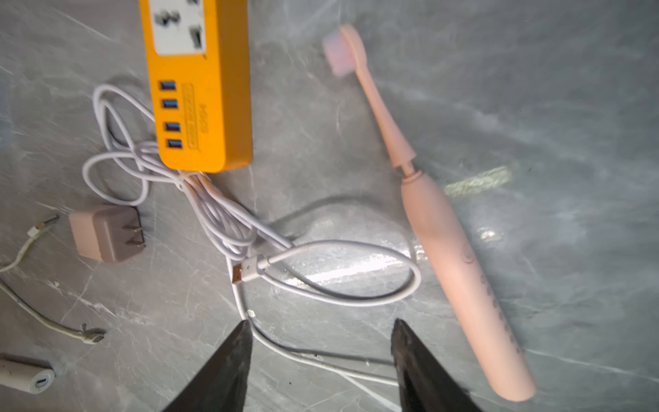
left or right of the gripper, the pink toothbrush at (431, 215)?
right
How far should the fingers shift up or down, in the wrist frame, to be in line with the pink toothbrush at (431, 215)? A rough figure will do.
up: 25 millimeters
